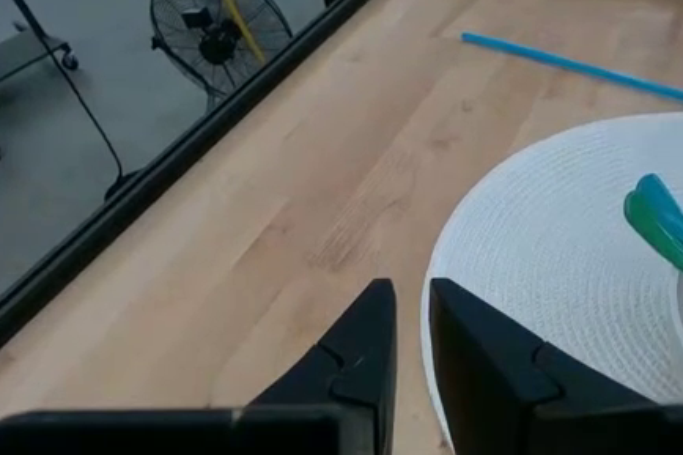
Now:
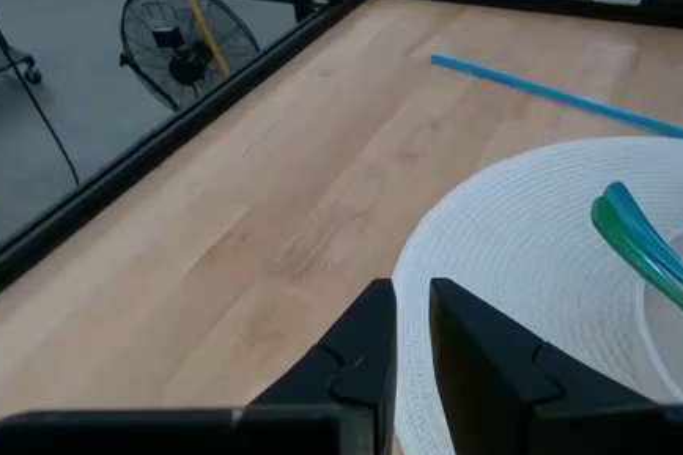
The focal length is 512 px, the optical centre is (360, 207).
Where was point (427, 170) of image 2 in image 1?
[460, 156]
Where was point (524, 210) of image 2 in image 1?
[559, 194]
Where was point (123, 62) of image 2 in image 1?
[155, 45]
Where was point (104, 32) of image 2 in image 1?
[135, 14]
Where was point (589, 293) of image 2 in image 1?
[624, 278]
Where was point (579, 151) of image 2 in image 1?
[615, 131]
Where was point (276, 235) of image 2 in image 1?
[315, 225]
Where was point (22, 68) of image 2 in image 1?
[59, 55]
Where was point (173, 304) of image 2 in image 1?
[223, 295]
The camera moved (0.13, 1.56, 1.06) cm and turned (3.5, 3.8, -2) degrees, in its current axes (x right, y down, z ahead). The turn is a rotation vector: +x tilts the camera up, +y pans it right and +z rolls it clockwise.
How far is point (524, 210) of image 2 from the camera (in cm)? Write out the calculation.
Same point in image 1: (559, 194)
Lens distortion: small
Corrected for the turn = (559, 194) rotated by (-3.5, -3.8, 2) degrees = (521, 231)
Shift in y = 231 − 210 = 21 px
Pixels from centre = 231 − 207 = 24 px
Depth = (focal length × move down − pixels from centre × move ahead) / shift = (512 × 1.56 − 24 × 1.06) / 21 = (798.72 − 25.44) / 21 = 773.28 / 21 = 36.8 cm
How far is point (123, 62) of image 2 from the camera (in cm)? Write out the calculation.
Same point in image 1: (155, 45)
Lens distortion: small
Corrected for the turn = (155, 45) rotated by (-3.5, -3.8, 2) degrees = (124, 67)
Shift in y = 67 − 62 = 5 px, too small to triangulate
Depth ≈ 193.1 cm
